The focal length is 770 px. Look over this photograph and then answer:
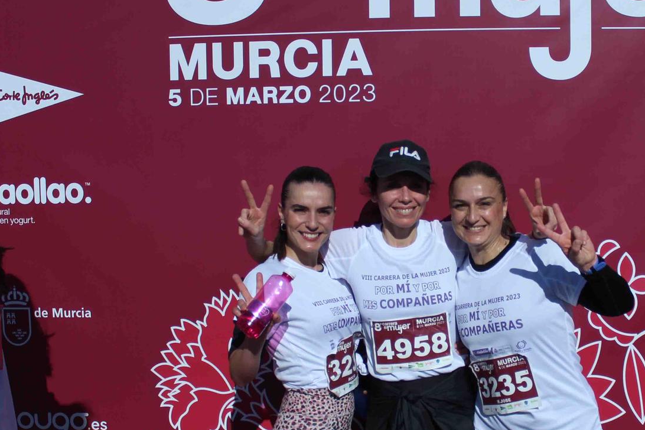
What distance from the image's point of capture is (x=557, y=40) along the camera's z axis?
3.11 metres

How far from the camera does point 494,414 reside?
268 cm

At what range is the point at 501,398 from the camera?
8.70ft

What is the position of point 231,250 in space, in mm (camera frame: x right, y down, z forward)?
(-387, 157, 3418)

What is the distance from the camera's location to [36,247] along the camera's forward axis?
3.62 meters

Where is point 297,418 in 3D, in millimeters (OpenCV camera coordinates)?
(-86, 733, 2779)

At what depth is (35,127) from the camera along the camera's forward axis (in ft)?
11.8

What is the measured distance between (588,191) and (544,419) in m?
1.04

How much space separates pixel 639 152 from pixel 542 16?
0.70 metres

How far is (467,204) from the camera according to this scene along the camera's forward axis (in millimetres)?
2649

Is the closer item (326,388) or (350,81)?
(326,388)

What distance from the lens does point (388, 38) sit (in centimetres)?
326

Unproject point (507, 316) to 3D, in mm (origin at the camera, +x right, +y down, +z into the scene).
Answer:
(642, 353, 2607)

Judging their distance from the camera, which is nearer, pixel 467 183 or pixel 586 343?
pixel 467 183

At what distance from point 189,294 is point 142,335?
0.93 ft

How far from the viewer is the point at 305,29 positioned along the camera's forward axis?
3340 millimetres

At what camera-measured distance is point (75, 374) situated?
359 centimetres

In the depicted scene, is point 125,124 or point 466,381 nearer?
point 466,381

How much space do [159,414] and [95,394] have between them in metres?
0.30

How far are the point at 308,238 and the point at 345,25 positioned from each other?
1038 millimetres

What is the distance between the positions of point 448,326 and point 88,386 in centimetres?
173
